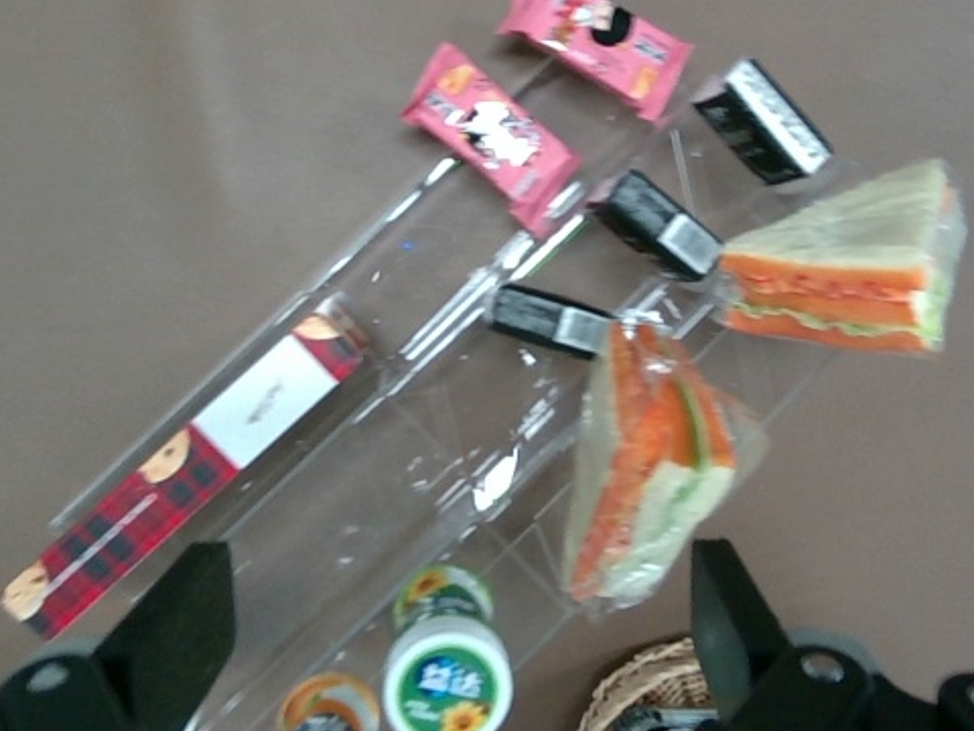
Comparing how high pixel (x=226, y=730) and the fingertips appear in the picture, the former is lower.
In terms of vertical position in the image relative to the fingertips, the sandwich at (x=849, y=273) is further up.
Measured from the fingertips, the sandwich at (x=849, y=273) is 0.263m away.
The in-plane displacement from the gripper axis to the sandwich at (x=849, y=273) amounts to 0.160m right and 0.030m up.
